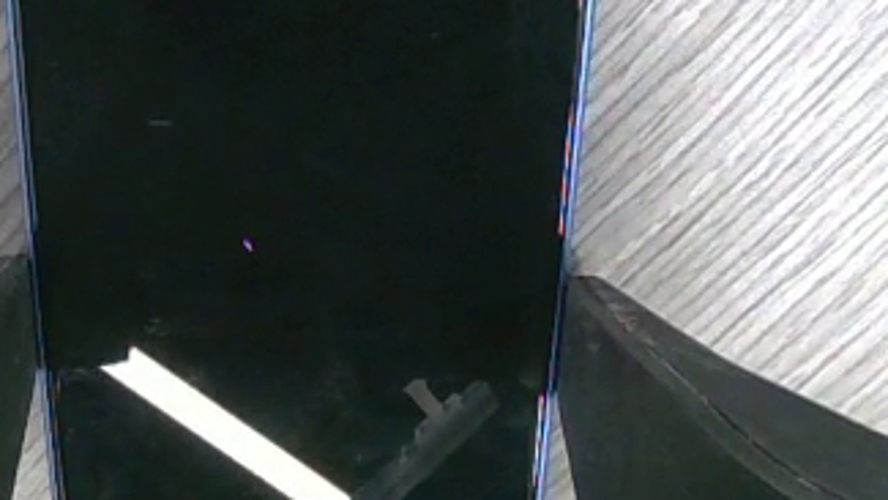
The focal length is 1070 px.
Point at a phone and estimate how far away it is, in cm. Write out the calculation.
Position in the image: (299, 47)
Edges: (36, 299), (558, 307)
Size in the image = √((558 − 36)² + (307 − 299)²) = 522 px
Real size ≈ 7.0 cm
Distance from the camera = focal length × real size / size in the image = 1070 × 7.0 / 522 = 14.3 cm
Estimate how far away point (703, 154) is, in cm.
14.3
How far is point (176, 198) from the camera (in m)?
0.138
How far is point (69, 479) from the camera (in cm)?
15.3
